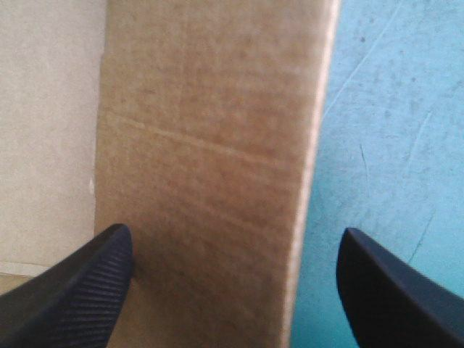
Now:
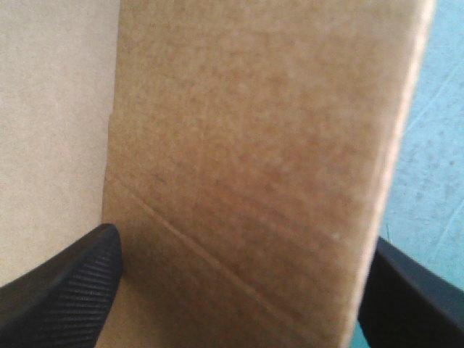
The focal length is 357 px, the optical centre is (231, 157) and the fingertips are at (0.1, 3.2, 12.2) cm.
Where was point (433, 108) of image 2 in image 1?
[390, 29]
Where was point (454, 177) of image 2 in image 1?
[417, 93]
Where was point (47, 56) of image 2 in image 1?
[39, 20]
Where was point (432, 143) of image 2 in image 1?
[394, 63]
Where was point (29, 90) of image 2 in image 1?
[22, 53]
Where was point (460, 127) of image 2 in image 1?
[417, 45]
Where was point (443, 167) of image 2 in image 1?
[406, 85]
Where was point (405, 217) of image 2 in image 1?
[377, 136]
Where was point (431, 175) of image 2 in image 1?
[396, 93]
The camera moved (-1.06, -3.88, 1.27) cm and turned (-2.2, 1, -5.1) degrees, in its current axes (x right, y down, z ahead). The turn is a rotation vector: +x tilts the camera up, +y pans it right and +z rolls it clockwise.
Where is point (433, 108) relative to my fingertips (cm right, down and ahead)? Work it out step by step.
Same point in image 1: (390, 29)
Lens distortion: small
Corrected for the turn = (390, 29) rotated by (2.2, -1, 5.1) degrees = (396, 29)
Parallax in y = 29 - 108 = -79 px
Pixels from centre = 29 - 157 = -128 px
Depth = (focal length * move down - pixels from centre * move ahead) / parallax = (357 * (-3.88) - (-128) * 1.27) / (-79) = (-1385.16 - (-162.56)) / (-79) = -1222.6 / (-79) = 15.5 cm
Right of the camera = (x - centre x) * depth / focal length = (433 - 231) * 15.5 / 357 = 8.8 cm
Down from the camera = (y - centre y) * depth / focal length = (108 - 157) * 15.5 / 357 = -2.1 cm
From the fingertips = (right, down, depth) - fingertips = (8.8, -2.1, 15.5) - (0.1, 3.2, 12.2) = (8.7, -5.3, 3.3) cm
Would closing now pinch that exact spot? no
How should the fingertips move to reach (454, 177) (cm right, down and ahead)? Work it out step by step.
Same point in image 1: (417, 93)
Lens distortion: small
Corrected for the turn = (417, 93) rotated by (2.2, -1, 5.1) degrees = (416, 96)
Parallax in y = 96 - 177 = -81 px
Pixels from centre = 96 - 157 = -61 px
Depth = (focal length * move down - pixels from centre * move ahead) / parallax = (357 * (-3.88) - (-61) * 1.27) / (-81) = (-1385.16 - (-77.47)) / (-81) = -1307.69 / (-81) = 16.1 cm
Right of the camera = (x - centre x) * depth / focal length = (454 - 231) * 16.1 / 357 = 10.1 cm
Down from the camera = (y - centre y) * depth / focal length = (177 - 157) * 16.1 / 357 = 0.9 cm
From the fingertips = (right, down, depth) - fingertips = (10.1, 0.9, 16.1) - (0.1, 3.2, 12.2) = (10.0, -2.3, 3.9) cm
Would closing now pinch that exact spot? no
